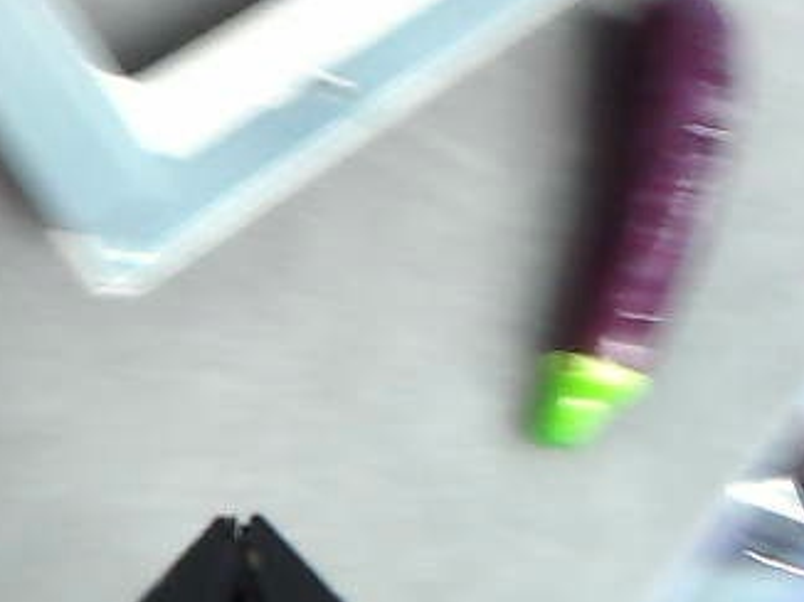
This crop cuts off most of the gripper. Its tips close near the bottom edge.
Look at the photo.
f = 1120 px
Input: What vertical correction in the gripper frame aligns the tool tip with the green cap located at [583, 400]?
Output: Down by 7.1 centimetres
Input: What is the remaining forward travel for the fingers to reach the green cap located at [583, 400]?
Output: 20.9 centimetres
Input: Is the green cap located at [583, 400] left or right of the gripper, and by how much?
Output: Right by 10.5 centimetres
